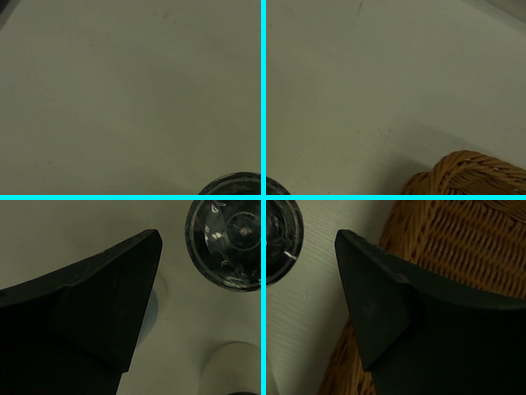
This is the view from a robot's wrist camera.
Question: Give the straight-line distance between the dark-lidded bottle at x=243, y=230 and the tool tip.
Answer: 0.7 inches

